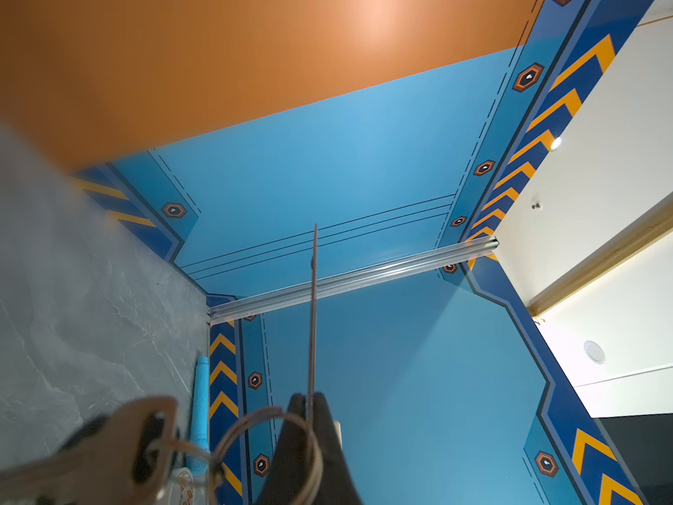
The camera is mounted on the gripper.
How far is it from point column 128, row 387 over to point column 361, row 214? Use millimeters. Somewhere around 580 millimetres.
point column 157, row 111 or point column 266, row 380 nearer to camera It's point column 157, row 111.
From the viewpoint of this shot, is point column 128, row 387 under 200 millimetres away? No
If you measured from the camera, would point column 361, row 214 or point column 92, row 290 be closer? Point column 92, row 290, it seems.
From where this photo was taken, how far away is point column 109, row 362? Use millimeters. That's 430 millimetres.
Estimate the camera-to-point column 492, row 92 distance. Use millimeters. Around 525 millimetres.
